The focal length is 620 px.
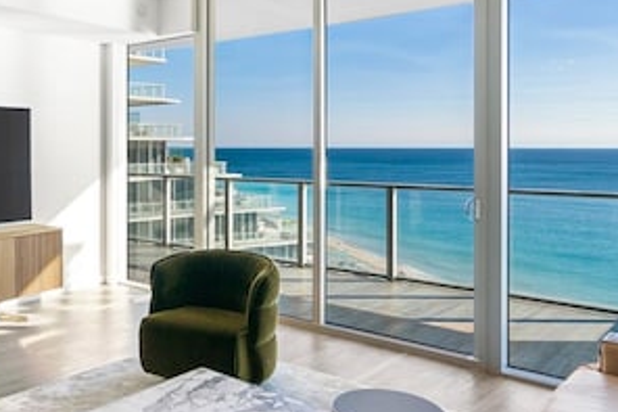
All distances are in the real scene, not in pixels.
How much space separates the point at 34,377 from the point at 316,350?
1.84 meters

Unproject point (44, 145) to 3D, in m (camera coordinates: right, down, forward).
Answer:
(-2.32, -0.52, 5.10)

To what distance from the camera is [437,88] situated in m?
4.47

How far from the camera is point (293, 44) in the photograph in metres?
4.94

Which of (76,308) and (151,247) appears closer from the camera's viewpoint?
(76,308)

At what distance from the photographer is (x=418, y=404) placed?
2704mm

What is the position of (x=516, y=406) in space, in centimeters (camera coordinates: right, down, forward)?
(103, 103, 374)

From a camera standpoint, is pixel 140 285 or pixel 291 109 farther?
pixel 140 285

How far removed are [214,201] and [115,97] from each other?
145cm

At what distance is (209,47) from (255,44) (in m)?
0.41

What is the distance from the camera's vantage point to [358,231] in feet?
16.7

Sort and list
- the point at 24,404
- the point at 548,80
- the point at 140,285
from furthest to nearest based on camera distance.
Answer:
the point at 140,285
the point at 548,80
the point at 24,404

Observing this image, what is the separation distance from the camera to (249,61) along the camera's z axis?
203 inches

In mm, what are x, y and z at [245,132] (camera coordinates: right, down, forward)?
(-560, -626, 5262)

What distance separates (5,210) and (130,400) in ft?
8.74

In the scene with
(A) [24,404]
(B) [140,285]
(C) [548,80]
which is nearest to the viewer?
(A) [24,404]

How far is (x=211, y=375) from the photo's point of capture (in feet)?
9.60

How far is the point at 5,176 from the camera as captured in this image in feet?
14.8

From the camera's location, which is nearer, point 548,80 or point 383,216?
point 548,80

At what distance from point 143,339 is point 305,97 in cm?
227

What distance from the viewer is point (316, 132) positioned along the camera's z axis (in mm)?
4781

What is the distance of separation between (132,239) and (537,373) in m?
3.65

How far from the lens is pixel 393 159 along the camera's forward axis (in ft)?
15.8
